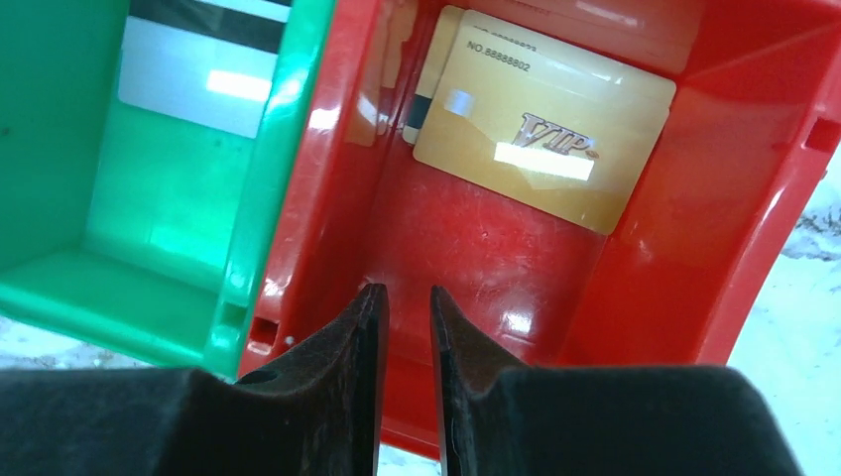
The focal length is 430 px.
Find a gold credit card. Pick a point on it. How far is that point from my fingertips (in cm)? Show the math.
Where the fingertips would meet: at (407, 295), depth ≈ 14.9 cm
Gold credit card: at (547, 116), depth ≈ 16.4 cm
Ahead = object depth - fingertip depth = 16.4 - 14.9 = 1.5 cm
Right of the fingertips ≈ 5.3 cm
Down from the fingertips ≈ -6.6 cm
Distance = √(ahead² + right² + down²) = √(1.5² + 5.3² + (-6.6)²) = 8.6 cm
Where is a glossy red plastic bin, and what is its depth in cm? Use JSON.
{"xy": [635, 297], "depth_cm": 14.5}
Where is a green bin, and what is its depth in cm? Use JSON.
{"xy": [141, 192], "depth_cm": 18.7}
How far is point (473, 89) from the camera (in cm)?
16.5
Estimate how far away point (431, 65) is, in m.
0.165
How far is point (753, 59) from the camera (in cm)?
12.3
